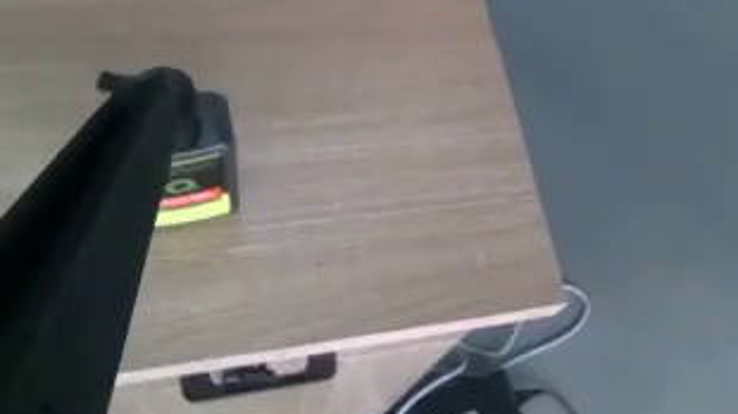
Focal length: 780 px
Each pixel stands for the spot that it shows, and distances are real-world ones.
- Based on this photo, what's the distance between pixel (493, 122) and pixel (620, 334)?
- approx. 84 cm
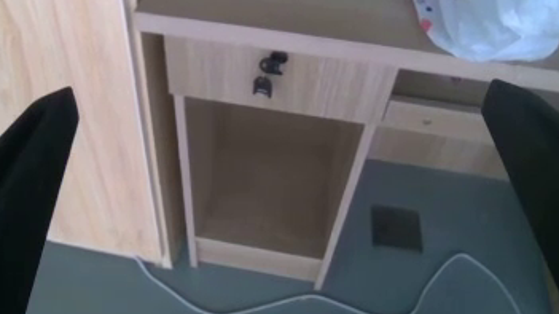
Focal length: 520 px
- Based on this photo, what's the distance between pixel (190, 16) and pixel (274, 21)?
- approx. 9 cm
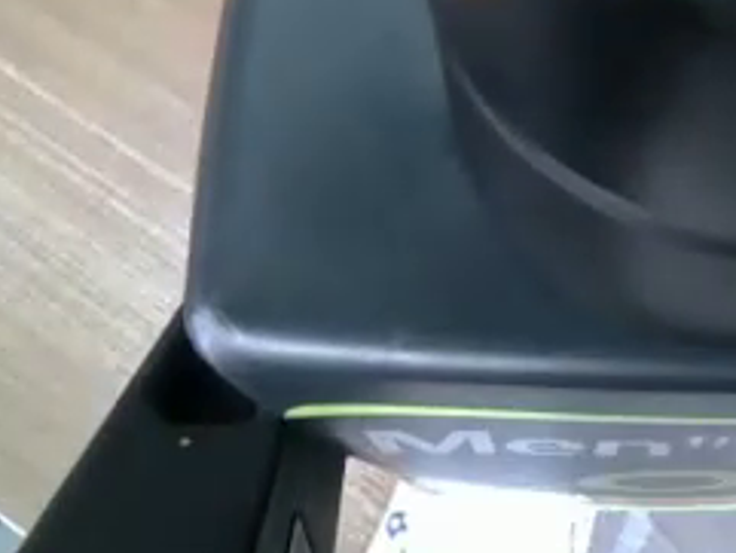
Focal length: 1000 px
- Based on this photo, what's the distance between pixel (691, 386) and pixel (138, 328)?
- approx. 30 cm
